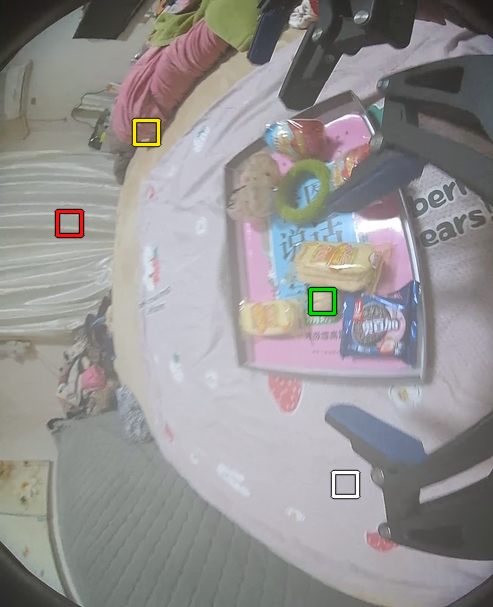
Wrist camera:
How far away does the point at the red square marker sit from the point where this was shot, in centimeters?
173.0 centimeters
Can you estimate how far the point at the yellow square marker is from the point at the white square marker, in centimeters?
110.5 centimeters
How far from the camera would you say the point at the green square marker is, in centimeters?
21.8 centimeters
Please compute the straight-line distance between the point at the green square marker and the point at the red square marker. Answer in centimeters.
269.9 centimeters
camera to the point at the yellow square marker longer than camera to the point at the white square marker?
yes
